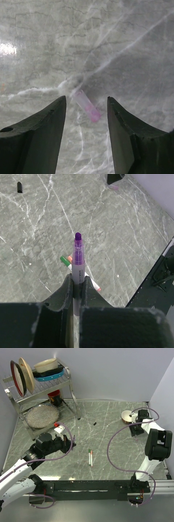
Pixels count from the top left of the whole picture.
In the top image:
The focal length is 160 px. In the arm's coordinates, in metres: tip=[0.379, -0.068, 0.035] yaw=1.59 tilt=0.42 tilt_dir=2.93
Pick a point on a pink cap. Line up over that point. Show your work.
Pink cap: at (95, 116)
Where the gripper would land: (84, 87)
Offset right in the image ~ 0.012 m
Offset up in the image ~ -0.039 m
Image right, in the arm's axes = (cos(yaw), sin(yaw)) = (cos(1.59), sin(1.59)) = (-0.019, 1.000)
Image up, in the arm's axes = (-sin(yaw), cos(yaw)) = (-1.000, -0.019)
Move = offset right * image right + offset up * image up = 0.012 * (-0.019, 1.000) + (-0.039) * (-1.000, -0.019) = (0.039, 0.013) m
Goal = tip + move = (0.379, -0.068) + (0.039, 0.013) = (0.418, -0.055) m
Distance to move = sqrt(0.039**2 + 0.013**2) = 0.041 m
Lined up already (within 0.02 m)? 0.041 >= 0.02, so no
